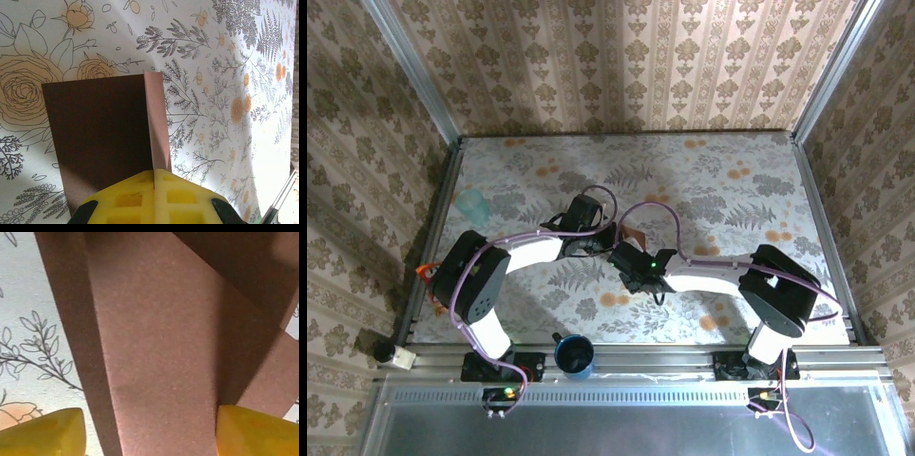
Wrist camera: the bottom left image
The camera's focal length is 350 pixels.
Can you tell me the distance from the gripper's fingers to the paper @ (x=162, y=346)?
2.2 centimetres
